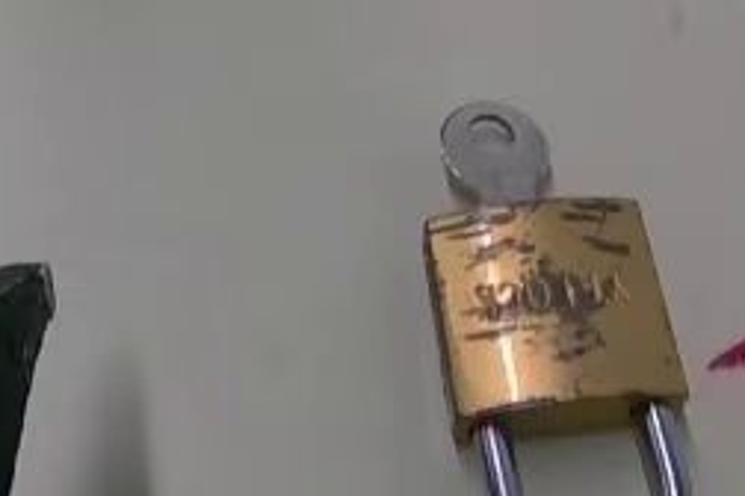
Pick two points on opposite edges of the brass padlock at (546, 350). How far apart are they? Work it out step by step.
Real size ~ 2.3 cm
Edge pixels: (445, 367), (670, 331)
Size in pixels = sqrt((670 - 445)**2 + (367 - 331)**2) = 228 px
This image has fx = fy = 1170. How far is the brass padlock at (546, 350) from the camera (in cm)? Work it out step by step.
Depth = focal length * real size / size in pixels = 1170 * 2.3 / 228 = 11.8 cm
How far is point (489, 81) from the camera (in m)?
0.146
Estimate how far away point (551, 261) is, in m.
0.123
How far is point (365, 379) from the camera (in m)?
0.125
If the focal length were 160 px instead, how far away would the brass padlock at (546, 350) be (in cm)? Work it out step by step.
Depth = focal length * real size / size in pixels = 160 * 2.3 / 228 = 1.6 cm
